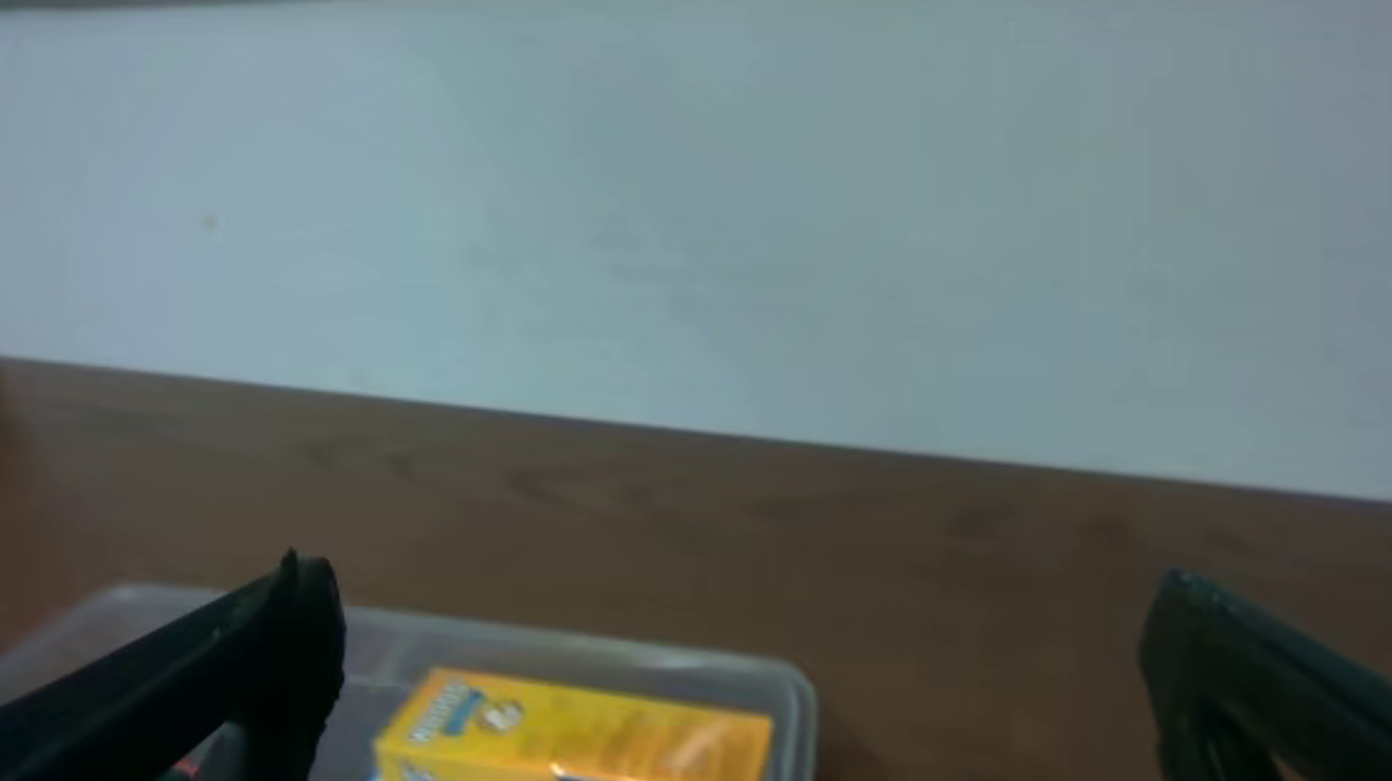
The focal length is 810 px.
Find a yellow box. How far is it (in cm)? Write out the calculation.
Position in the image: (485, 732)
Opposite edges: (387, 727), (769, 727)
Size in the image = 769 - 387 = 382 px
Physical size ≈ 14.2 cm
Distance from the camera = focal length * physical size / size in the image = 810 * 14.2 / 382 = 30.1 cm
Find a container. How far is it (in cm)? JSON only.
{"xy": [402, 645], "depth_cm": 33.3}
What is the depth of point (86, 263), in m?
0.81
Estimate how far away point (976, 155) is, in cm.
55.9
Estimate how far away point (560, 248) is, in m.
0.67
